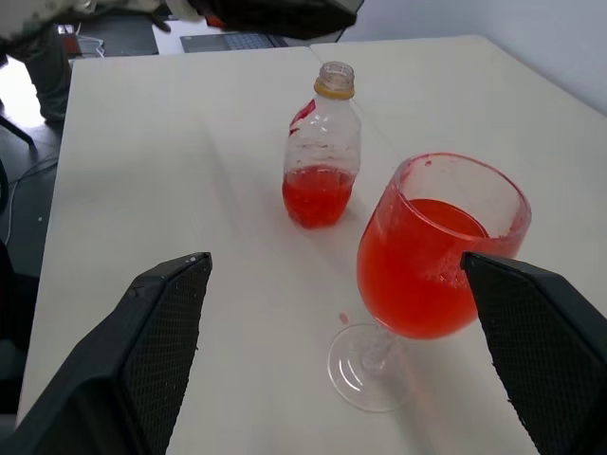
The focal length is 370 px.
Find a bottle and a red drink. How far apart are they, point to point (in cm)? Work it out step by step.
Bottle: at (323, 146), depth ≈ 30.4 cm
Red drink: at (317, 191), depth ≈ 32.8 cm
Gap across the image ≈ 3.5 cm
Depth gap = 32.8 - 30.4 = 2.4 cm
Straight-line distance = √(gap across the image² + depth gap²) = √(3.5² + 2.4²) = 4.2 cm
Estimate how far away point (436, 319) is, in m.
0.172
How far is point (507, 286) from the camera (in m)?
0.083
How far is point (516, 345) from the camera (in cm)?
7.9
